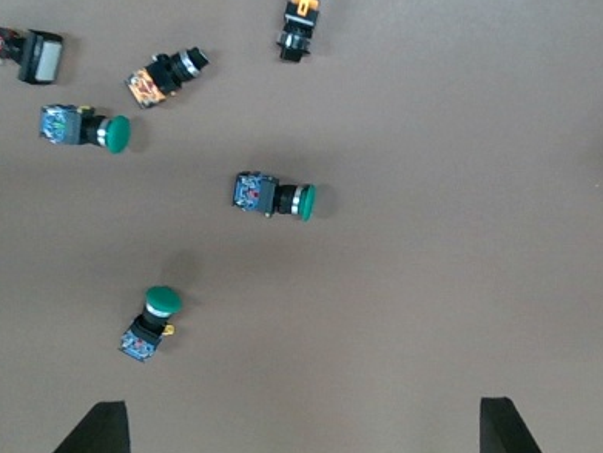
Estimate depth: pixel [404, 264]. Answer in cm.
63.3
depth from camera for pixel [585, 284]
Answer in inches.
24.4
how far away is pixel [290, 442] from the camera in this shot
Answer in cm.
70.5
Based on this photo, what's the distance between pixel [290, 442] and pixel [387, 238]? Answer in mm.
271
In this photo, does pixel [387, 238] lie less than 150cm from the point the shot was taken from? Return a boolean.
True
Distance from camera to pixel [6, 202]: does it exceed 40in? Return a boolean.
False
